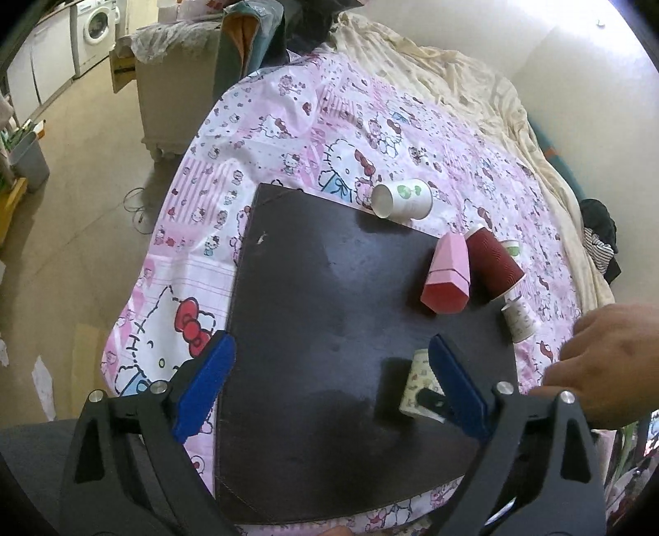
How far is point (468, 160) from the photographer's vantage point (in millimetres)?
598

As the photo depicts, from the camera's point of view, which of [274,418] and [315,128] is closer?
[274,418]

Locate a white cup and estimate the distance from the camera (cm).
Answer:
(402, 200), 35.1 cm

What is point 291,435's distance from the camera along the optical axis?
0.673 feet

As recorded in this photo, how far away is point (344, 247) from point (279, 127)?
0.237m

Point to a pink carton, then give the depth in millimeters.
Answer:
[447,274], 304 millimeters

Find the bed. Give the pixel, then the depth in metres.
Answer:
(288,124), 0.392 metres

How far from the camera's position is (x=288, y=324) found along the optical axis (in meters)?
0.259

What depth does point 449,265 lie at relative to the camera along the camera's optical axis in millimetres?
317

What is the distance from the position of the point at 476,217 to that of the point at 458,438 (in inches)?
17.87

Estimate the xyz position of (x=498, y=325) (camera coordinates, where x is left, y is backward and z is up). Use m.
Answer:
(-0.313, -0.390, -0.114)

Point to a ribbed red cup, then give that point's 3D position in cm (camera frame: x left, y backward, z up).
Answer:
(496,264), at (-28.3, -36.7, 0.0)

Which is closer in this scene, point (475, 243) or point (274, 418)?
point (274, 418)

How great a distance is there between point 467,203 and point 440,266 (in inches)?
11.64

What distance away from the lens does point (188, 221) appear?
0.910 feet

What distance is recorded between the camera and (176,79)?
46.6 centimetres

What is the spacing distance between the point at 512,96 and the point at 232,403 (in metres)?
1.840

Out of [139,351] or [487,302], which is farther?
[487,302]

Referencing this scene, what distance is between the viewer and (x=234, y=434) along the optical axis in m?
0.184

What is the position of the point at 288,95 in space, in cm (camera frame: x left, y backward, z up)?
(7.6, -38.1, 30.5)

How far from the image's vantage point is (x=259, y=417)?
203 millimetres
